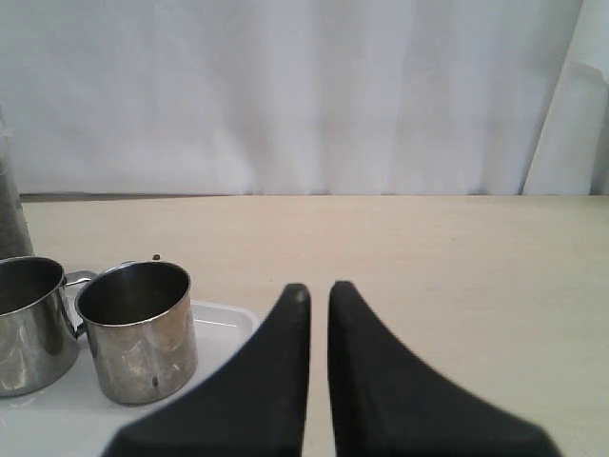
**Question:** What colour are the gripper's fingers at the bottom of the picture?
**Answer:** Black

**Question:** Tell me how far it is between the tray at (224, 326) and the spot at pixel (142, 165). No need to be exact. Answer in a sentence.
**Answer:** The distance separating the tray at (224, 326) and the spot at pixel (142, 165) is roughly 356 mm.

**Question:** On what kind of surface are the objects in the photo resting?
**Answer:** A light wooden tabletop

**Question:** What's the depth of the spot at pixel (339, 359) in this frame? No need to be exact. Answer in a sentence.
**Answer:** The estimated depth of the spot at pixel (339, 359) from the camera is 92 mm.

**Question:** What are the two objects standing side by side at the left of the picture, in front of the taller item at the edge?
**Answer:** Metal mugs

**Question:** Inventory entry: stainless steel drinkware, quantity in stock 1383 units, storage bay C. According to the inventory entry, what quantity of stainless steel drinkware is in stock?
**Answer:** The quantity in stock is 1383 units.

